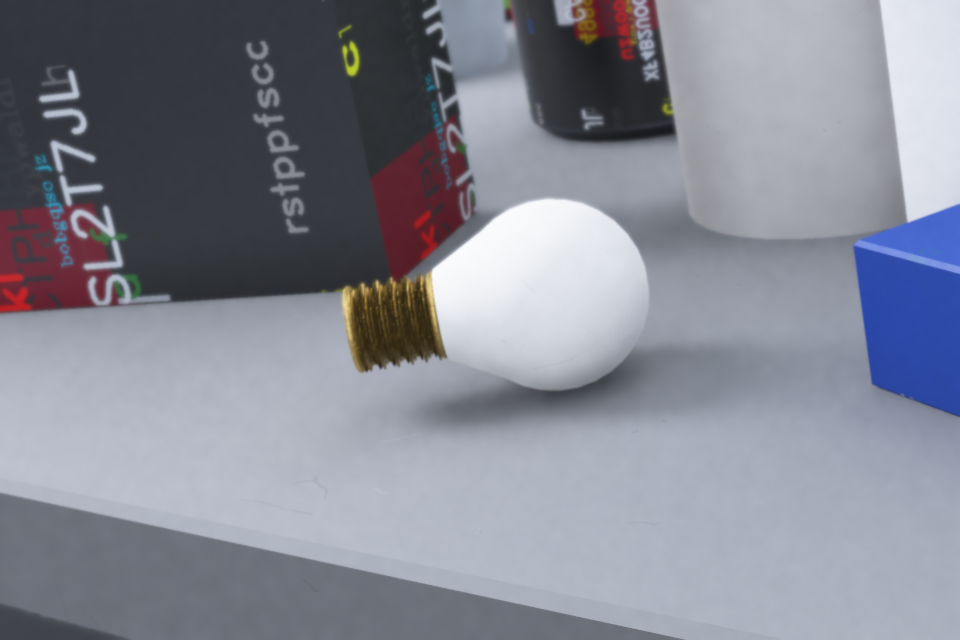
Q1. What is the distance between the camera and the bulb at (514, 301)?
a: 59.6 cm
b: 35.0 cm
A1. b

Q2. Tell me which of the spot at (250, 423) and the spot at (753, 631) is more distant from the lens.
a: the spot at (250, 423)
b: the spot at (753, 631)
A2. a

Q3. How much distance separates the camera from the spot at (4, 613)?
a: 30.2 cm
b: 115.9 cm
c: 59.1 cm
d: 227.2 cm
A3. d

